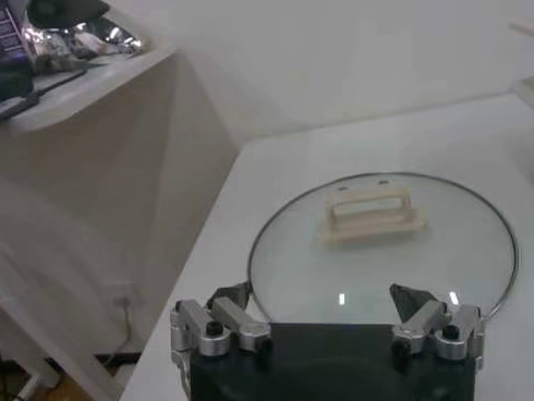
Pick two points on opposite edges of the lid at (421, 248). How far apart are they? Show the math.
True size ≈ 28.2 cm
Edges: (253, 248), (517, 248)
Apparent size = 517 − 253 = 264 px
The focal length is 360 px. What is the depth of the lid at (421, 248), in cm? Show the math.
Distance = focal length × true size / apparent size = 360 × 28.2 / 264 = 38.5 cm
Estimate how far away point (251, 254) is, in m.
0.422
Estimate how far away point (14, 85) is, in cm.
42.6
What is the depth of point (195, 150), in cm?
75.1
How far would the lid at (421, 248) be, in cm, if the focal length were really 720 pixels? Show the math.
Distance = focal length × true size / apparent size = 720 × 28.2 / 264 = 76.9 cm
